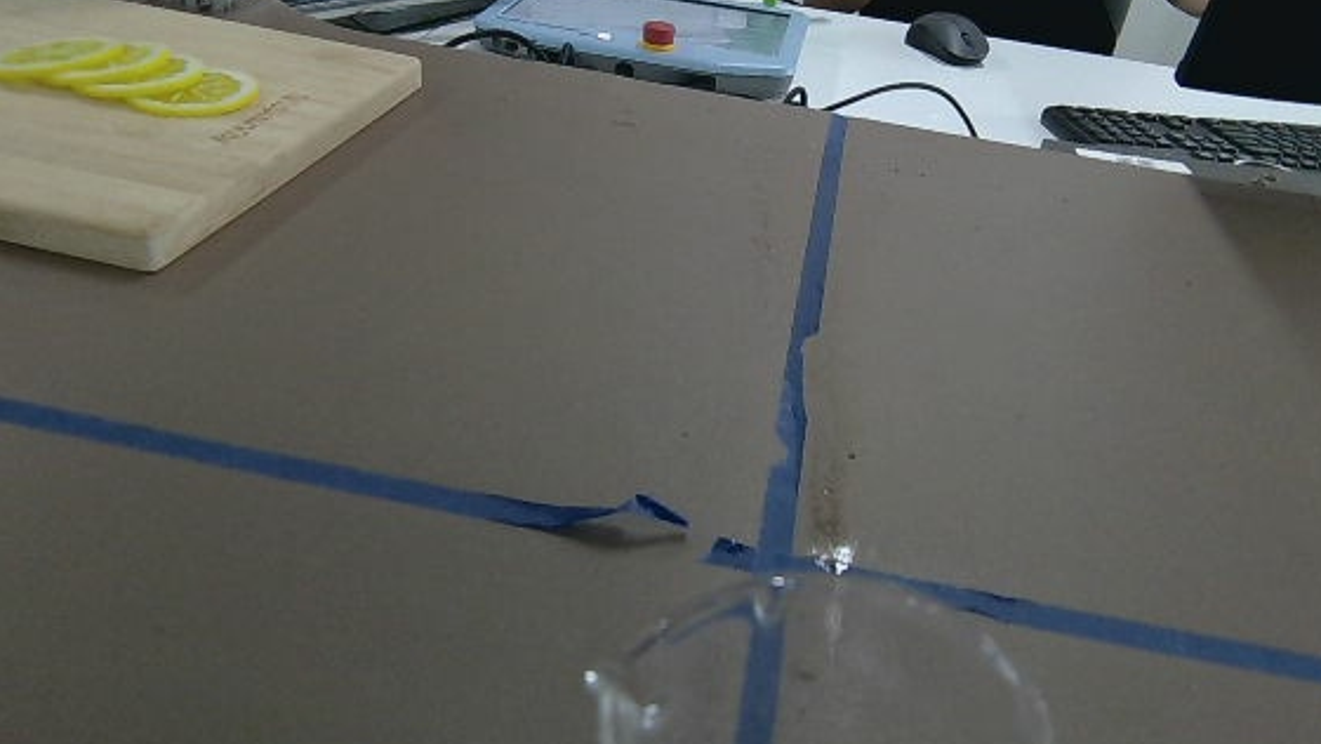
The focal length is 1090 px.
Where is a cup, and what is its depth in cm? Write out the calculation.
Pixel: (813, 705)
Edge pixels: (599, 703), (1044, 703)
Span in the image = 1044 - 599 = 445 px
Physical span ≈ 11.3 cm
Distance = focal length × physical span / span in the image = 1090 × 11.3 / 445 = 27.7 cm
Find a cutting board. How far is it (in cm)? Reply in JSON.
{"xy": [69, 175], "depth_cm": 42.1}
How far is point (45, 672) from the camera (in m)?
0.247
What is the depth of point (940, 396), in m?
0.400
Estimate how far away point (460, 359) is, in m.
0.379
